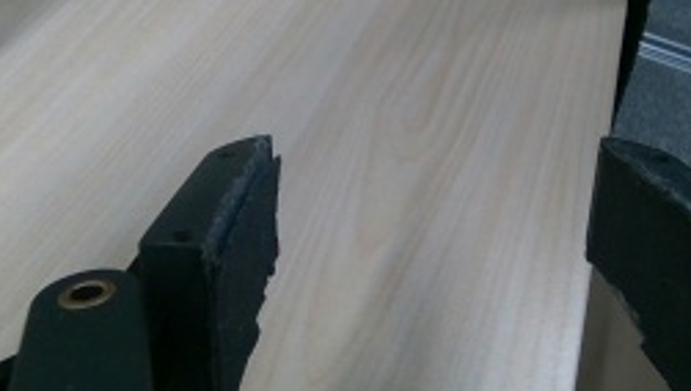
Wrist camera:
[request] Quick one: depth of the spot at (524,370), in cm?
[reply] 16.9 cm
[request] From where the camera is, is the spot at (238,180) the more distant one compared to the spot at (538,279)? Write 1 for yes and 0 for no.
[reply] 0
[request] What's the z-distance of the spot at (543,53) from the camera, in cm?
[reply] 24.4 cm
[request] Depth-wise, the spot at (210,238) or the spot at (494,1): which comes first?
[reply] the spot at (210,238)
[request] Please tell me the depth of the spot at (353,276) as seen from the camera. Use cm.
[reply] 18.1 cm
